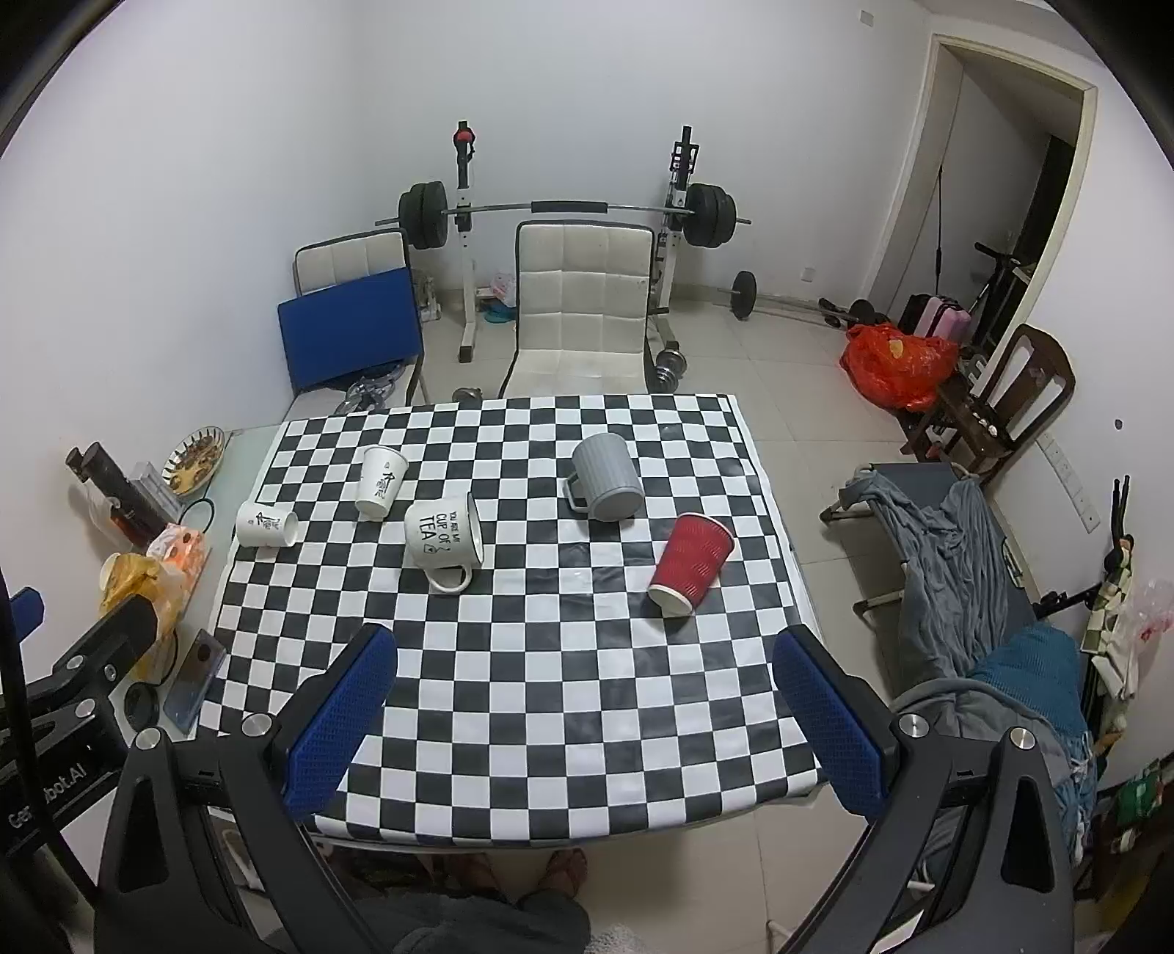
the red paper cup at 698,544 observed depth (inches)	22.0
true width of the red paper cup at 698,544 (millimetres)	74
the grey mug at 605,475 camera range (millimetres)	615
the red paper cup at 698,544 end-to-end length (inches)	5.3
